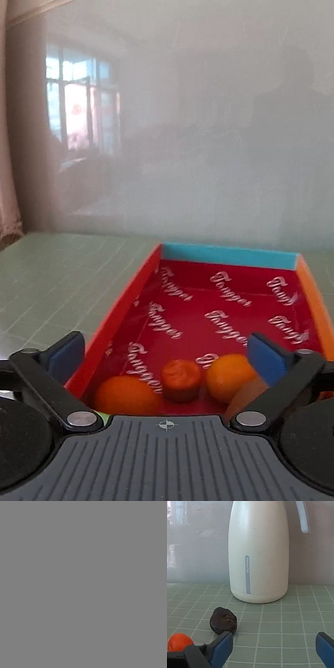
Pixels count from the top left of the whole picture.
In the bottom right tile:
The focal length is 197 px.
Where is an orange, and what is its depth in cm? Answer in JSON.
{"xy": [179, 642], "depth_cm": 23.4}
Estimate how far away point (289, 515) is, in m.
0.45
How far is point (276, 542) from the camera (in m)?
0.37
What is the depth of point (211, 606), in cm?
39.3
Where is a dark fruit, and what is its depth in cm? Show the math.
Pixel: (224, 620)
Opposite edges: (209, 621), (237, 621)
Size in the image = 237 - 209 = 28 px
Actual size ≈ 4.5 cm
Depth = focal length * actual size / size in the image = 197 * 4.5 / 28 = 31.7 cm
